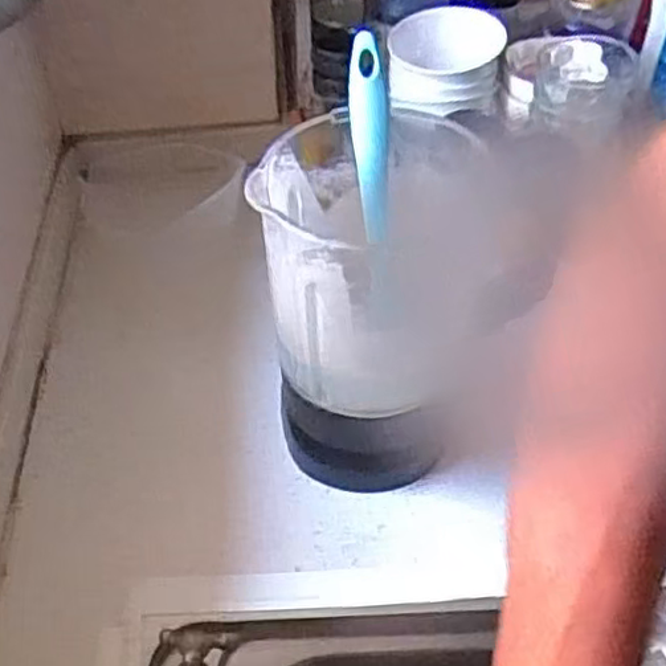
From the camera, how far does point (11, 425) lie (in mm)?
676

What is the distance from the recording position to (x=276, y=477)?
684 mm

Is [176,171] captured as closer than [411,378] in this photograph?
No

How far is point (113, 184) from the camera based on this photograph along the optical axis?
888 mm

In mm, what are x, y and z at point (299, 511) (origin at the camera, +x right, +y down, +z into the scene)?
(-29, 147, 656)

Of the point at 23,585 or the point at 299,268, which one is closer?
the point at 299,268

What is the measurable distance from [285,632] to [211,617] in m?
0.056

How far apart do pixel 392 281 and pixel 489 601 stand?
0.826ft

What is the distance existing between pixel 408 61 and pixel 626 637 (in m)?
0.653

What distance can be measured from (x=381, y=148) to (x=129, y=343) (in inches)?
13.15

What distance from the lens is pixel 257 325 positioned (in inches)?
31.06

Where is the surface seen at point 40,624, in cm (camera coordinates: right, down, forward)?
(-22.2, 22.1, 58.1)

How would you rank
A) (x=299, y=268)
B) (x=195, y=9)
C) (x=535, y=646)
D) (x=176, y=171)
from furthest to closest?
(x=176, y=171) > (x=195, y=9) > (x=299, y=268) > (x=535, y=646)

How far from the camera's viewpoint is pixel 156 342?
78.8 centimetres

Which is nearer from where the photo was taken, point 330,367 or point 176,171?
point 330,367

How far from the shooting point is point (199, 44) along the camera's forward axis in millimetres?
869

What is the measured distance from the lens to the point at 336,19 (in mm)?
946

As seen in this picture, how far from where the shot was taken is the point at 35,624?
579 millimetres

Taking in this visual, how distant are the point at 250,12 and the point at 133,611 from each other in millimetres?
613

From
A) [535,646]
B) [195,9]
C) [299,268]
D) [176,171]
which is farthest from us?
[176,171]

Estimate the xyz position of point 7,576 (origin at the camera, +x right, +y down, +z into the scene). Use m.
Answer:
(-0.256, 0.191, 0.600)

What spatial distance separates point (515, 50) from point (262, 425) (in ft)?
1.609

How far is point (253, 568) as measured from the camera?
24.12 inches
